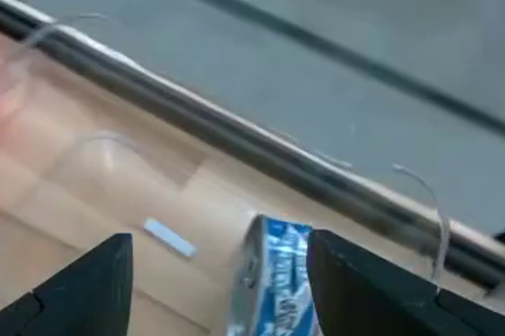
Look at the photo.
distance from fingertips to the blue-labelled can? About 129 mm
